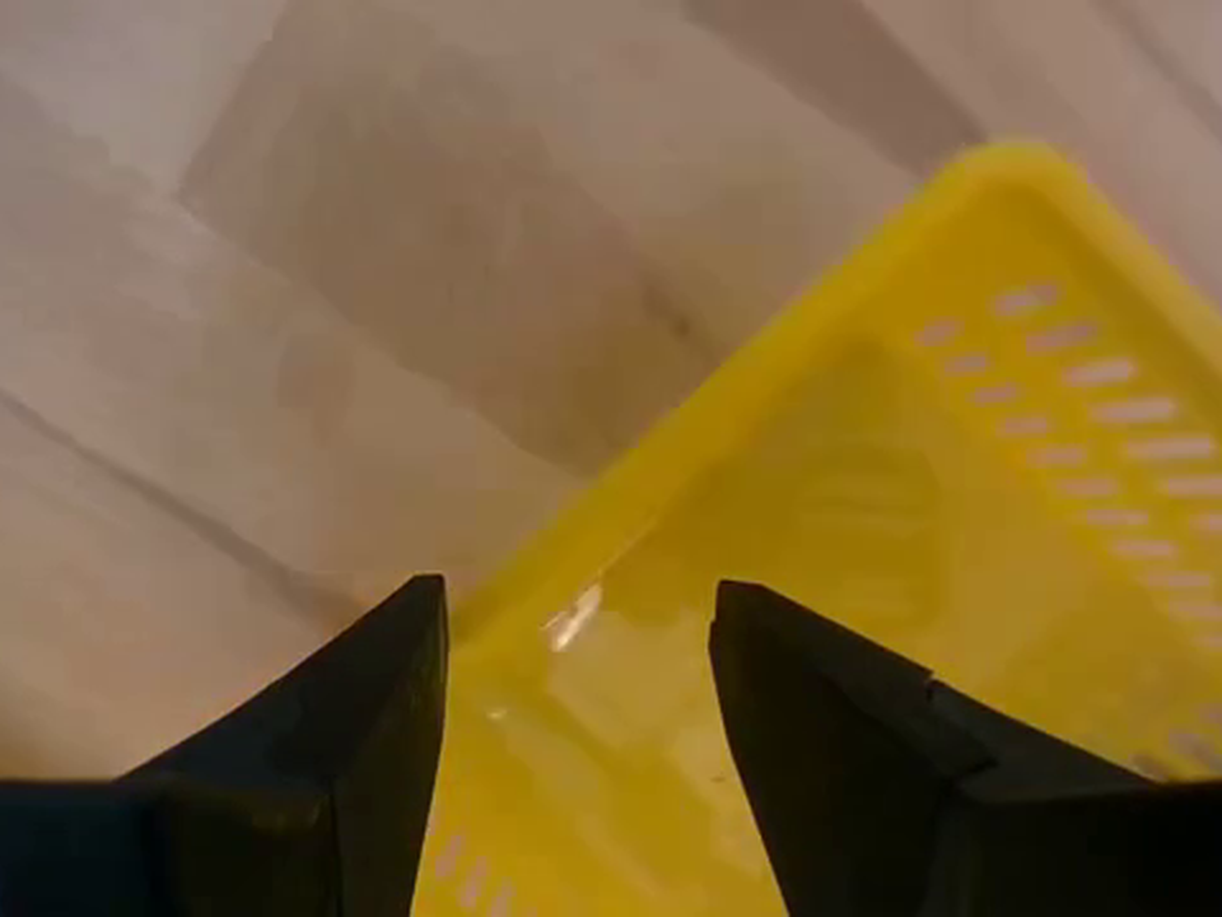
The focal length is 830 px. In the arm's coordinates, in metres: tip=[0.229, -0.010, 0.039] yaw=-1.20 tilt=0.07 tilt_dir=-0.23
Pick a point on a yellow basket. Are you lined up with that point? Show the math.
Yellow basket: at (1001, 457)
Spot straight below the gripper: (555, 480)
Gap right in the picture ≈ 0.087 m
Gap up in the picture ≈ 0.004 m
Picture right, in the arm's axes = (cos(yaw), sin(yaw)) = (cos(-1.20), sin(-1.20)) = (0.362, -0.932)
Picture up, in the arm's axes = (-sin(yaw), cos(yaw)) = (0.932, 0.362)
Move = gap right × picture right + gap up × picture up = 0.087 × (0.362, -0.932) + 0.004 × (0.932, 0.362) = (0.035, -0.080) m
Goal = tip + move = (0.229, -0.010) + (0.035, -0.080) = (0.264, -0.090) m
Length of the move = √(0.035² + (-0.080)²) = 0.087 m
Lined up (within 0.02 m)? 0.087 ≥ 0.02, so no
